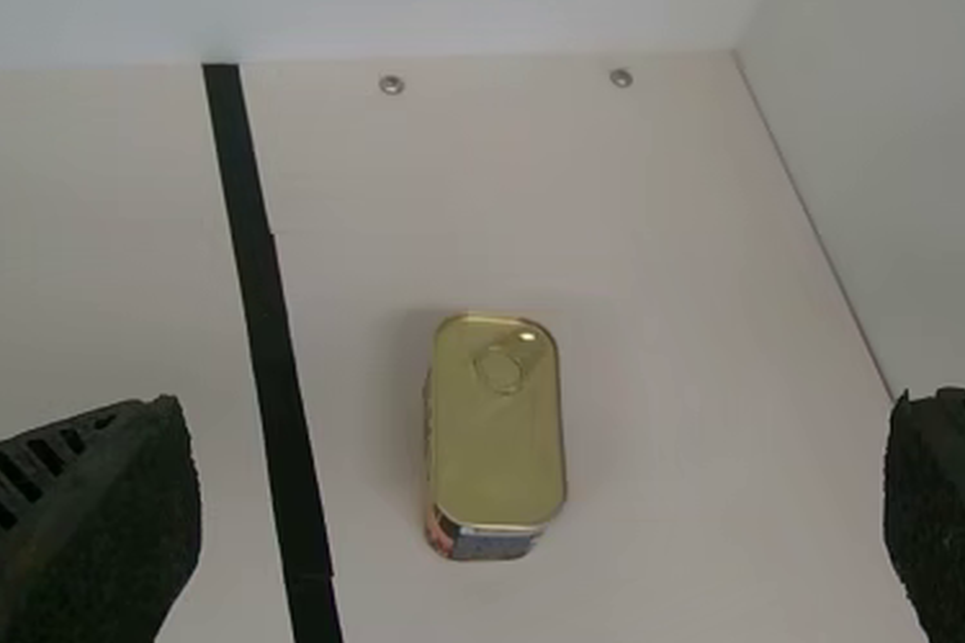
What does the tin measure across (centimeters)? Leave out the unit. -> 5.7
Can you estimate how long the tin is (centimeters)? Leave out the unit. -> 10.6
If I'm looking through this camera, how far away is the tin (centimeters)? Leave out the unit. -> 42.5
